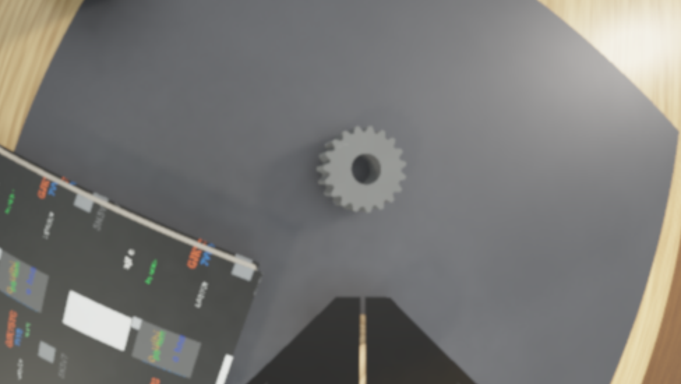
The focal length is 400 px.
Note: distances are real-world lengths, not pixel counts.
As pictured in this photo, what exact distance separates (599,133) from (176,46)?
252 mm

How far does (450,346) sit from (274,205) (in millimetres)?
118

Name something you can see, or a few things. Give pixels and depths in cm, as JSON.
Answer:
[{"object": "gear", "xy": [377, 164], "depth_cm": 17.3}, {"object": "book", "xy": [63, 300], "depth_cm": 13.3}]

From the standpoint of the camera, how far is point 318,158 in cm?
17.9

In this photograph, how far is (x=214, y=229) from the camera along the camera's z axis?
0.168 metres

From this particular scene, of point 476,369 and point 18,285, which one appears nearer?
point 18,285

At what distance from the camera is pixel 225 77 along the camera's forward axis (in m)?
0.167

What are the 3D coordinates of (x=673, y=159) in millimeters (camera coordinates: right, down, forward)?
(273, -26, 249)

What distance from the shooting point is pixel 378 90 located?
0.606 feet

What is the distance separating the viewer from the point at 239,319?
5.95 inches

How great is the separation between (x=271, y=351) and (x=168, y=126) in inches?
4.36

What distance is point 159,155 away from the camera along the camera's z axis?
161 millimetres

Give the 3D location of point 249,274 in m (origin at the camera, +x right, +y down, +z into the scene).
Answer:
(-0.036, 0.032, 0.152)

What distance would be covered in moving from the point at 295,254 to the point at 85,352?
103 millimetres

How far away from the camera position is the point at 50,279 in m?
0.131

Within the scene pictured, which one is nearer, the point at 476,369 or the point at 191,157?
the point at 191,157

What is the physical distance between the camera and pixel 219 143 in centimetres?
16.8
